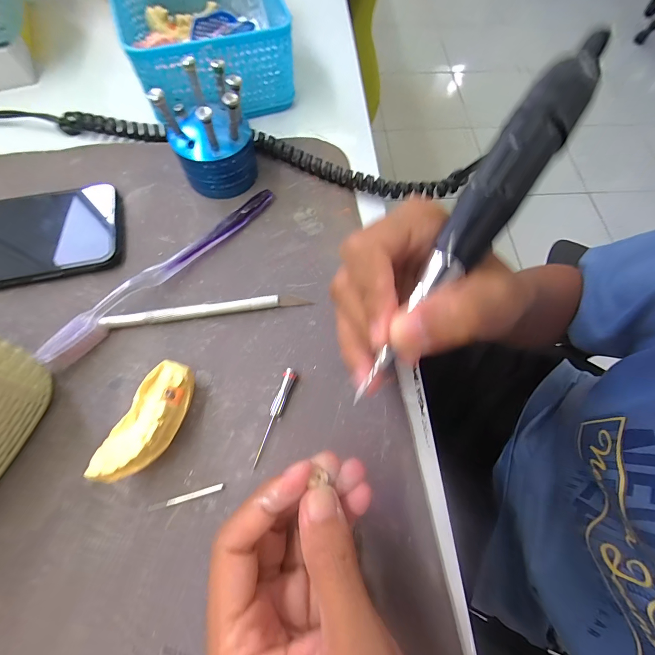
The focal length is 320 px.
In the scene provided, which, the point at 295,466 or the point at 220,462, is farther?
the point at 220,462

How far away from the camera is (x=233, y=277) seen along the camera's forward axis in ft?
0.752

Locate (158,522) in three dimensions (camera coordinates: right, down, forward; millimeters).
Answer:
(-90, 105, 171)

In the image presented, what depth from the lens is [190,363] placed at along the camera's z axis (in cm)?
20.6

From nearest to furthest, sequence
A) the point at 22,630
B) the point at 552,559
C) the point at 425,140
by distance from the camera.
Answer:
the point at 22,630
the point at 552,559
the point at 425,140

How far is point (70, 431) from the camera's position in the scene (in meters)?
0.188

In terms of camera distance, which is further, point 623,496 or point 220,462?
point 623,496

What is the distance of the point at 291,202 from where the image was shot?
0.260m

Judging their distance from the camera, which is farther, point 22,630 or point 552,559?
point 552,559

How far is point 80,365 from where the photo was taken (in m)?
0.201

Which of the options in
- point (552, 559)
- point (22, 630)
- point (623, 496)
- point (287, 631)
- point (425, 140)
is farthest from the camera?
point (425, 140)

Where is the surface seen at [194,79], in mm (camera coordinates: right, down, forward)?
(-93, -173, 222)

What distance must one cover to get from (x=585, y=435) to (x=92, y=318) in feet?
1.284

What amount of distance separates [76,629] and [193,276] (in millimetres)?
200

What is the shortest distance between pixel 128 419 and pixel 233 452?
60mm

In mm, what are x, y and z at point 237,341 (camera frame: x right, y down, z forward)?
(-60, 9, 212)

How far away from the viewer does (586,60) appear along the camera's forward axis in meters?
0.133

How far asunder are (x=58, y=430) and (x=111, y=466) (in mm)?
62

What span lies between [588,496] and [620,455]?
73 millimetres

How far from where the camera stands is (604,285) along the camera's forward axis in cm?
28.6

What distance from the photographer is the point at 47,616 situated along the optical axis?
15.5cm

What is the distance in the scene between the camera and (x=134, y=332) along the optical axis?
0.211 metres

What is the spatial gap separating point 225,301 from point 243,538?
0.141 meters
